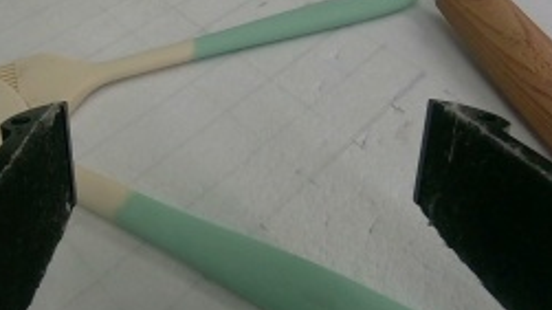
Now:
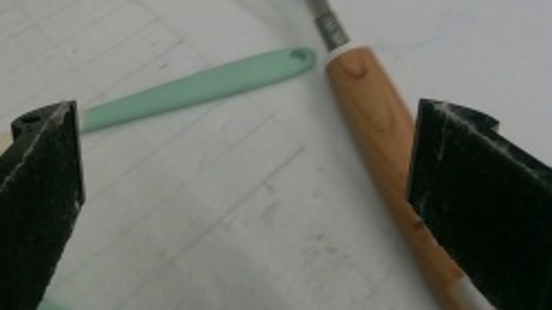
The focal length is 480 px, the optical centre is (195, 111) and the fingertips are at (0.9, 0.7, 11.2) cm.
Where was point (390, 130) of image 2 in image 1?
[526, 42]
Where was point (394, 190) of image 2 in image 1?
[541, 98]
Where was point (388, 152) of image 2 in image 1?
[526, 62]
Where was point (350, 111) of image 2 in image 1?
[476, 30]
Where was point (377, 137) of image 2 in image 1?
[512, 50]
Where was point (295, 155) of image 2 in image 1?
[417, 79]
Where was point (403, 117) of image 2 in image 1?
[537, 31]
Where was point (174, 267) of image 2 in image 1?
[315, 183]
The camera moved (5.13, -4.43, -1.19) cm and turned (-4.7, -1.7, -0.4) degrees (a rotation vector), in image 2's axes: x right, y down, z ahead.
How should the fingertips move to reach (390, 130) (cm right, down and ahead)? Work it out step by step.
Same point in image 1: (526, 42)
Lens distortion: small
Corrected for the turn = (526, 42) rotated by (4.7, 1.7, 0.4) degrees = (553, 2)
Parallax in x = 553 - 390 = 163 px
Pixels from centre = 553 - 195 = 358 px
Depth = (focal length · move right - pixels from centre · move ahead) / parallax = (480 · 5.13 - 358 · (-1.19)) / 163 = (2462.4 - (-426.02)) / 163 = 2888.42 / 163 = 17.7 cm
Right of the camera = (x - centre x) · depth / focal length = (390 - 195) · 17.7 / 480 = 7.2 cm
Down from the camera = (y - centre y) · depth / focal length = (130 - 111) · 17.7 / 480 = 0.7 cm
From the fingertips = (right, down, depth) - fingertips = (7.2, 0.7, 17.7) - (0.9, 0.7, 11.2) = (6.3, 0.0, 6.5) cm
Between the fingers? no
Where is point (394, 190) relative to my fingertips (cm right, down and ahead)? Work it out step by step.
Same point in image 1: (541, 98)
Lens distortion: small
Corrected for the turn = (541, 98) rotated by (4.7, 1.7, 0.4) degrees = (565, 60)
Parallax in x = 565 - 394 = 171 px
Pixels from centre = 565 - 195 = 370 px
Depth = (focal length · move right - pixels from centre · move ahead) / parallax = (480 · 5.13 - 370 · (-1.19)) / 171 = (2462.4 - (-440.3)) / 171 = 2902.7 / 171 = 17.0 cm
Right of the camera = (x - centre x) · depth / focal length = (394 - 195) · 17.0 / 480 = 7.0 cm
Down from the camera = (y - centre y) · depth / focal length = (190 - 111) · 17.0 / 480 = 2.8 cm
From the fingertips = (right, down, depth) - fingertips = (7.0, 2.8, 17.0) - (0.9, 0.7, 11.2) = (6.1, 2.1, 5.8) cm
Between the fingers? no
